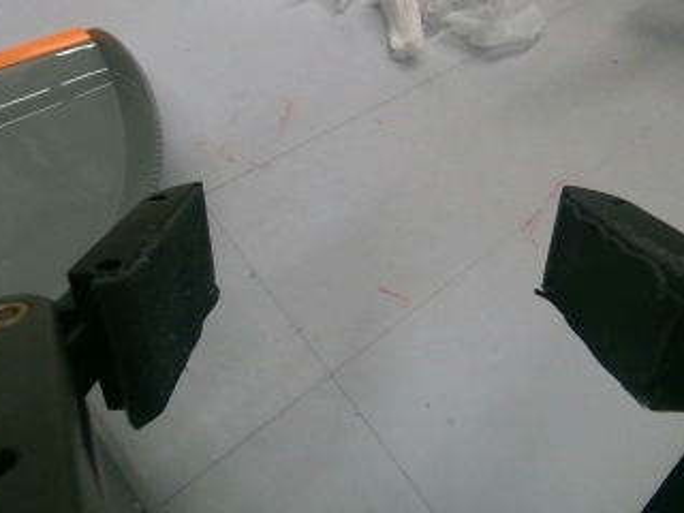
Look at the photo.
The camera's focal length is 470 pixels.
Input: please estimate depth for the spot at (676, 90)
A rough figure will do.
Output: 11 in
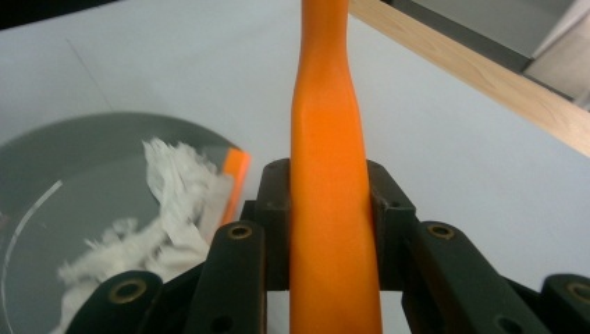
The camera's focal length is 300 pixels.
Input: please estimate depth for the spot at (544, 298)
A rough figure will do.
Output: 2 in
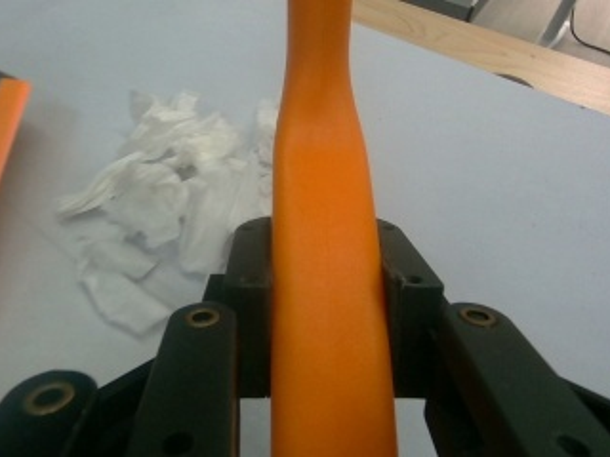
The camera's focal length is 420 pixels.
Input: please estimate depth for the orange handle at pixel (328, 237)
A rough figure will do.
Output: 3 in
